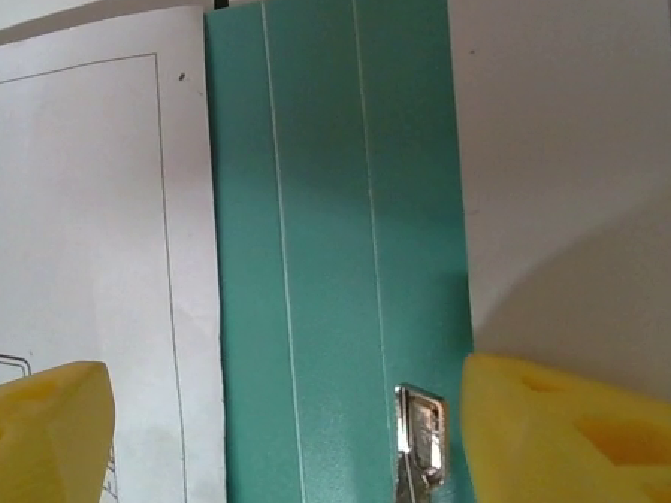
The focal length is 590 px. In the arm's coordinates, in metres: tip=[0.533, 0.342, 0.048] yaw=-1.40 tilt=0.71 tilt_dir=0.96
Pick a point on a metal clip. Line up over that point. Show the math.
Metal clip: at (420, 435)
Where the gripper would land: (351, 348)
Gap right in the picture ≈ 0.015 m
Gap up in the picture ≈ -0.011 m
Picture right, in the arm's axes = (cos(yaw), sin(yaw)) = (cos(-1.40), sin(-1.40)) = (0.170, -0.985)
Picture up, in the arm's axes = (-sin(yaw), cos(yaw)) = (0.985, 0.170)
Move = gap right × picture right + gap up × picture up = 0.015 × (0.170, -0.985) + (-0.011) × (0.985, 0.170) = (-0.008, -0.017) m
New position = tip + move = (0.533, 0.342) + (-0.008, -0.017) = (0.525, 0.325) m
Distance to move = √((-0.008)² + (-0.017)²) = 0.019 m
Lined up before the move (within 0.02 m)? 0.019 < 0.02, so yes
